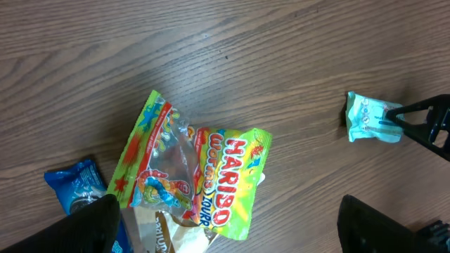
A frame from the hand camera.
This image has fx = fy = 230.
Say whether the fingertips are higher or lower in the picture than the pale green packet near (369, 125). In the picture, the fingertips appear lower than the pale green packet near (369, 125).
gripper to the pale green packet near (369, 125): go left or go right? Right, no doubt.
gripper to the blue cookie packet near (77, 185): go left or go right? Left, no doubt.
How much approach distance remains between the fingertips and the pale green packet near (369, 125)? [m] 0.267 m or so.
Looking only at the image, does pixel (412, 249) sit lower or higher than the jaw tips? In the image, pixel (412, 249) appears lower than the jaw tips.
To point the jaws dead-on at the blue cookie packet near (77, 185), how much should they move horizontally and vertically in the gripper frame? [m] Go 0.182 m to the left and 0.115 m down.
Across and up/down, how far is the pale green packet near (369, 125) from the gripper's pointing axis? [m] To line the gripper up with the pale green packet near (369, 125) in its own frame, it should move 0.237 m to the right and 0.090 m down.
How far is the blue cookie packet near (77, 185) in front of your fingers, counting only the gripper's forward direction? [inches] Around 5.8 in to go.
